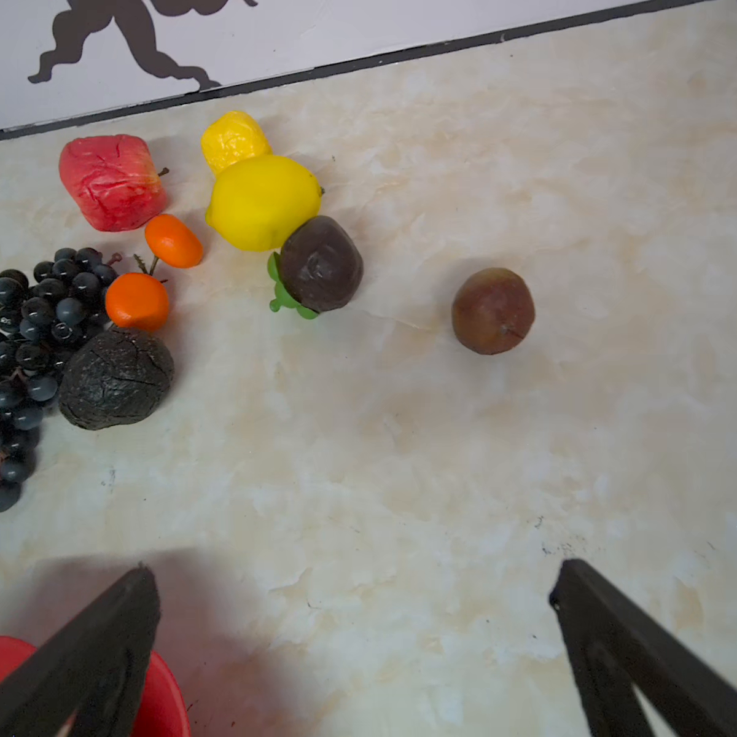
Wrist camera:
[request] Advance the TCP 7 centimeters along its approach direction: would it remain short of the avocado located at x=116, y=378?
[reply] Yes
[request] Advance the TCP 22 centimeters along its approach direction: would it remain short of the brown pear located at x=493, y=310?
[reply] No
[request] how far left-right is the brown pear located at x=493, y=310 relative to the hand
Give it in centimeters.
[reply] right 8
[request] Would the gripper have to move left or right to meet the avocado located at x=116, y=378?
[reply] left
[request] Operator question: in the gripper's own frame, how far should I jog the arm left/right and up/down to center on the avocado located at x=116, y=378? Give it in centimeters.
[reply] left 15 and down 4
